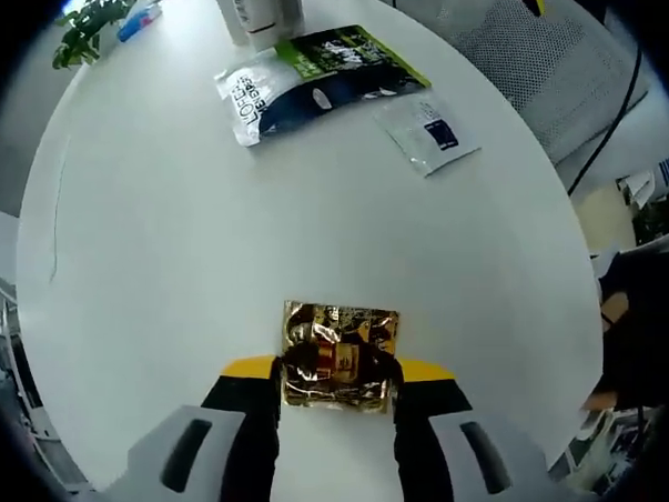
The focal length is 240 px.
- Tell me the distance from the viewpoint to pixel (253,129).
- 5.6 in
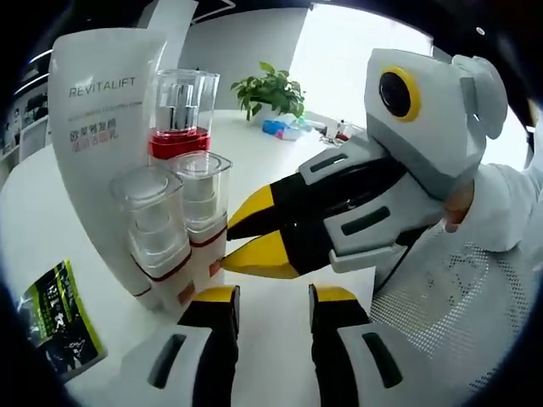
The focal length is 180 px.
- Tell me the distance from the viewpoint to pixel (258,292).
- 6.2 in
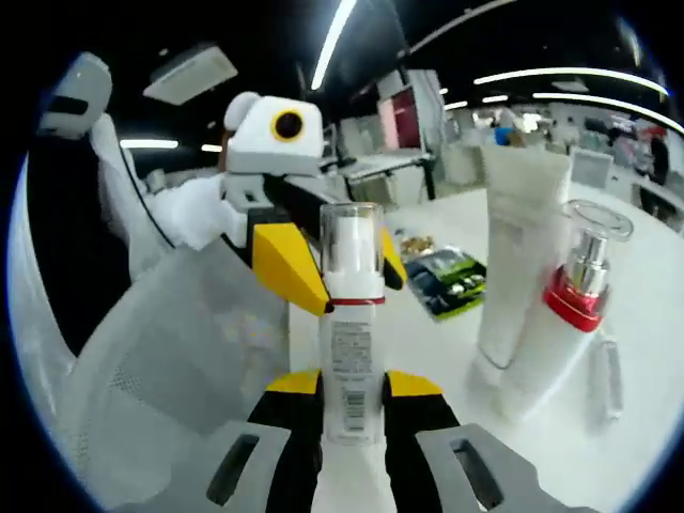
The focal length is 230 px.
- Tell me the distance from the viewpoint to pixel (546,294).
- 3.3 in
